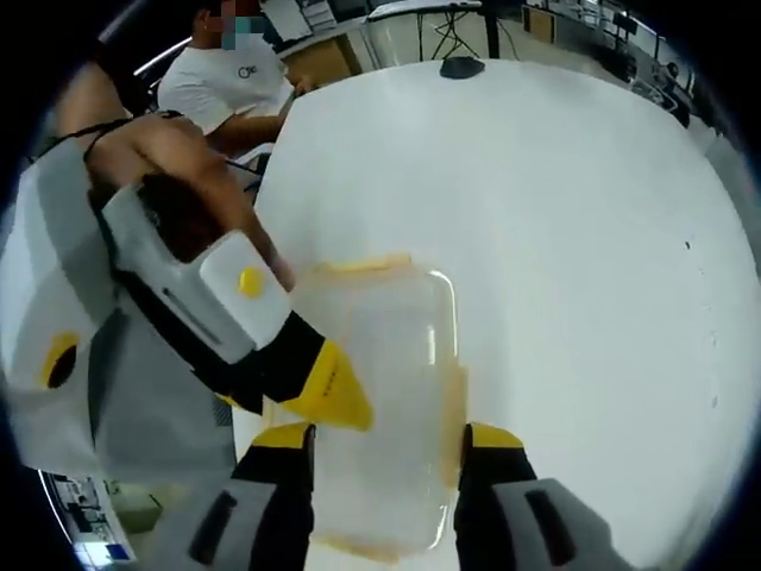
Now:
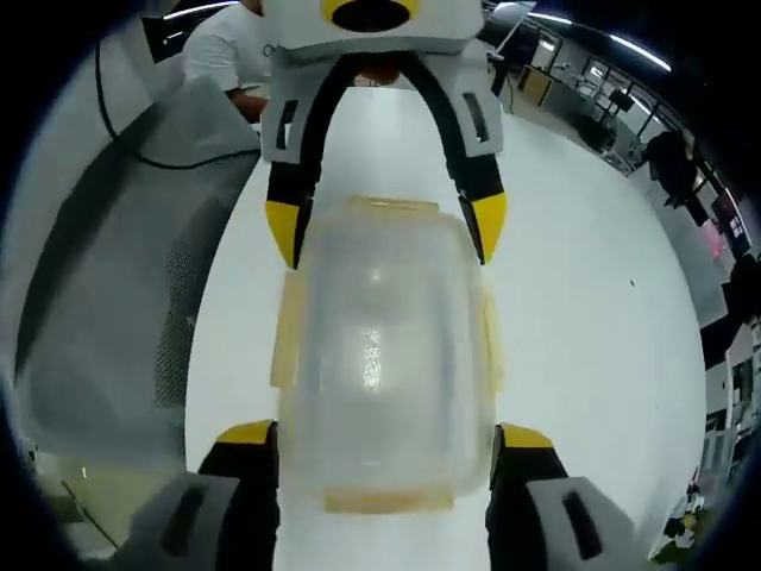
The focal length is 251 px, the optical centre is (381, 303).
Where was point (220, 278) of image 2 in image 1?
hidden
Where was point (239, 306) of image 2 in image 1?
hidden
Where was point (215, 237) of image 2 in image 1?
hidden
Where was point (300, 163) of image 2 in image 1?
moved
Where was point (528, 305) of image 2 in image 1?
[546, 307]
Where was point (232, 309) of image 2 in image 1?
hidden
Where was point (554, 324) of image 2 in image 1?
[582, 325]
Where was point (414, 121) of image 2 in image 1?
[402, 104]
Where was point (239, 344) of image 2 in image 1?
hidden
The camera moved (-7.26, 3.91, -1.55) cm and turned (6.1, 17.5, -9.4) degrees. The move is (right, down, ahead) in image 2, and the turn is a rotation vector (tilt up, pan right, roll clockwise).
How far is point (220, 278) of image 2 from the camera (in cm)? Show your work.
Match in image 1: hidden, so can't triangulate
Depth ≈ 20.2 cm
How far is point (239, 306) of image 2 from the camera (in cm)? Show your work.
Match in image 1: hidden, so can't triangulate
Depth ≈ 19.4 cm
